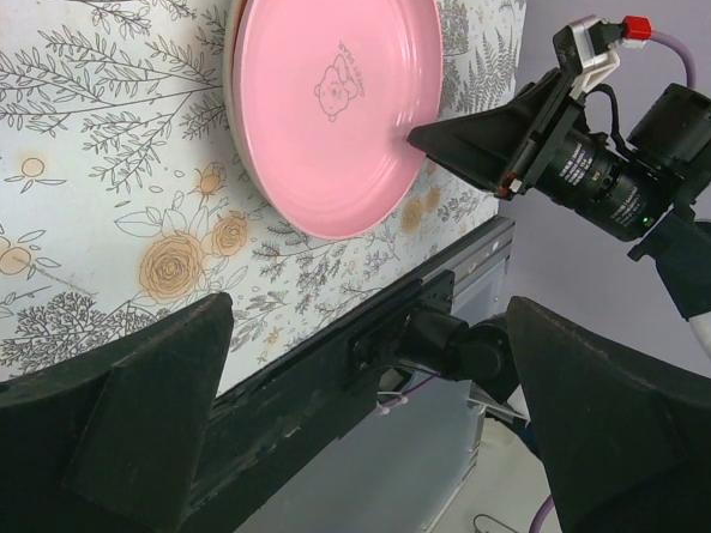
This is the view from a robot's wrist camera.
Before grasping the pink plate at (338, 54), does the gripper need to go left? Yes.
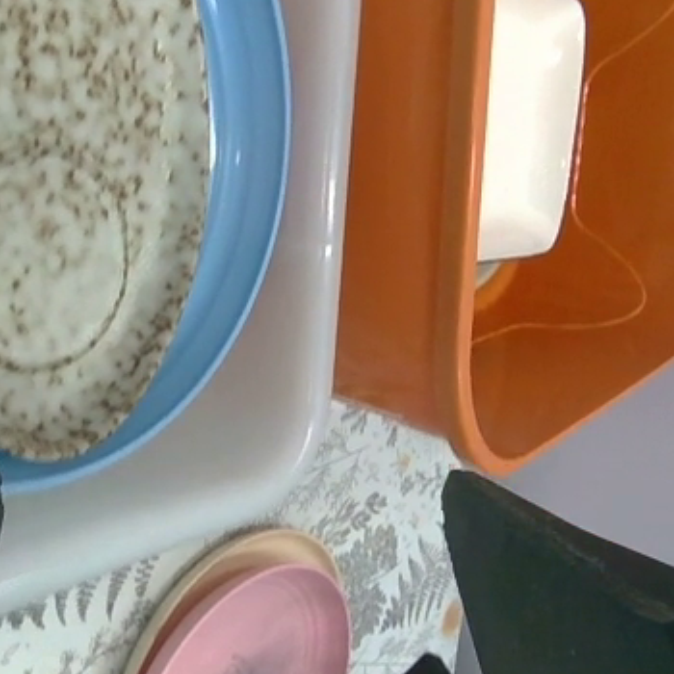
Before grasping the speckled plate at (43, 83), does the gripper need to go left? Yes.
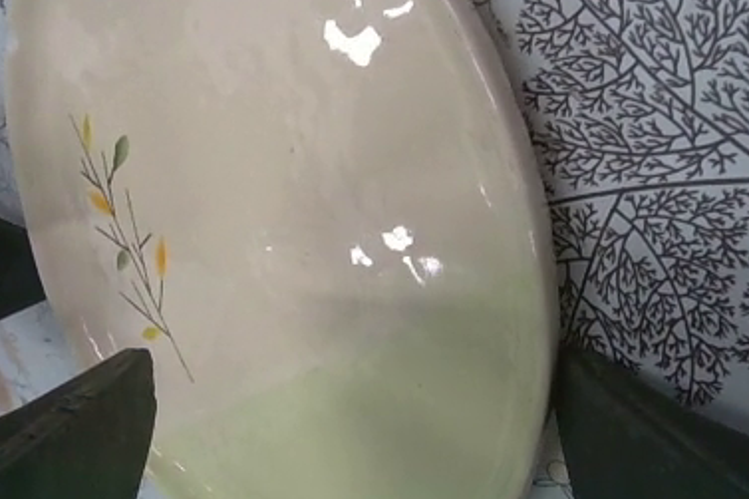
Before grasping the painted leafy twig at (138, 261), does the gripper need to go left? Yes.
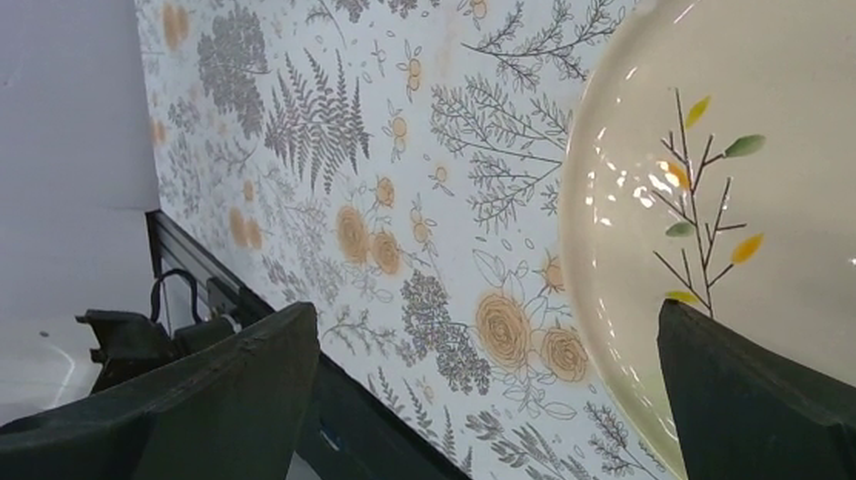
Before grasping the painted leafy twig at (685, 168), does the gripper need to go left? No.
